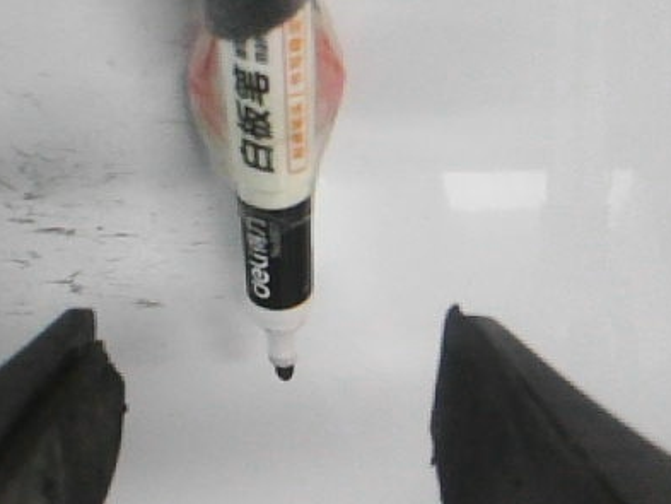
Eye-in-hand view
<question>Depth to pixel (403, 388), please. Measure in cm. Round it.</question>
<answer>24</answer>
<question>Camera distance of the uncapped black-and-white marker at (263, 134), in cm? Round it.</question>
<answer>14</answer>
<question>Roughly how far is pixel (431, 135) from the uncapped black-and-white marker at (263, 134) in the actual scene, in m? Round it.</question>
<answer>0.05</answer>
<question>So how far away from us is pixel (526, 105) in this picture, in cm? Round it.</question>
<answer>18</answer>
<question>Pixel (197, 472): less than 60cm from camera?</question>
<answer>Yes.</answer>
